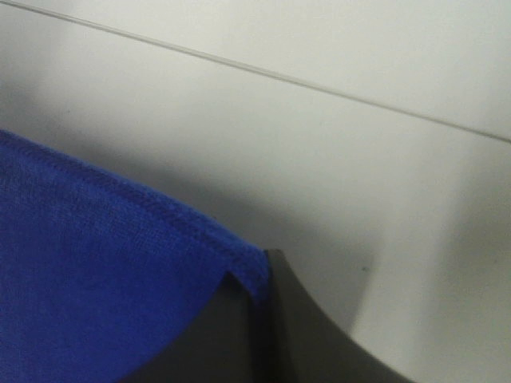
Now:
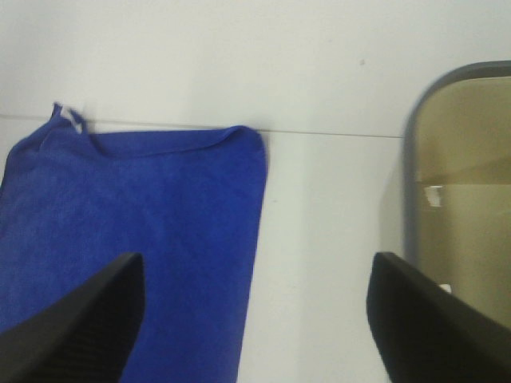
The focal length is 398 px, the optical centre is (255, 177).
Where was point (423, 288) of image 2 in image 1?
on the gripper
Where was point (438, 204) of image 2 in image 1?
out of view
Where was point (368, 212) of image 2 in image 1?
out of view
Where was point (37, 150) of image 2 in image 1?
out of view
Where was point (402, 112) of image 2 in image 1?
out of view
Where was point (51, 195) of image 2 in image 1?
out of view
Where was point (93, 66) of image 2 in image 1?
out of view
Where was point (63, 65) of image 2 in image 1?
out of view
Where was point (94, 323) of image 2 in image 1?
on the gripper
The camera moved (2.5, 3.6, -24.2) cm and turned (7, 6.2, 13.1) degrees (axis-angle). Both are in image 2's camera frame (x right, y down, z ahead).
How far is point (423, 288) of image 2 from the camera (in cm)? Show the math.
In image 1: it moves with the camera, so can't triangulate
Depth by eye ≈ 9.5 cm
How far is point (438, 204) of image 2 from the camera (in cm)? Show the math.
In image 1: out of view, so can't triangulate
Depth by eye ≈ 42.7 cm
